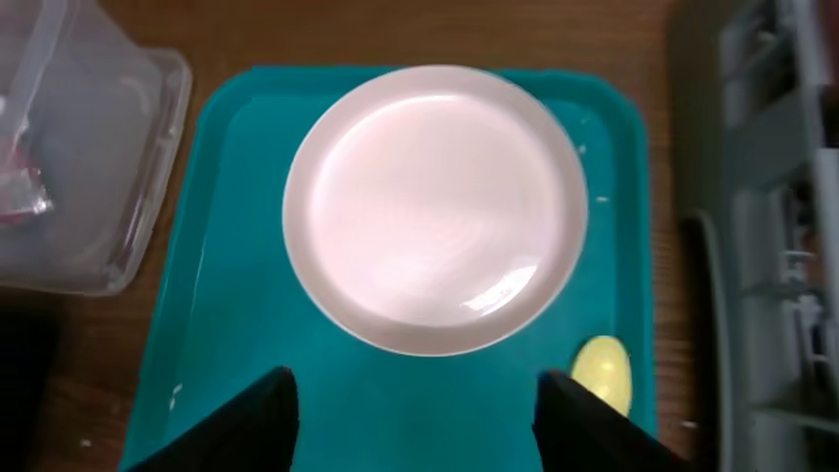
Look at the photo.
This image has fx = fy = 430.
Input: Give me the width of the pale pink plate at (435, 207), please.
Output: 189 mm.
Input: depth from camera for the teal tray at (236, 302)
Output: 281 mm.
Input: Give me the range from the camera to the pale pink plate at (435, 207).
Output: 280 mm.
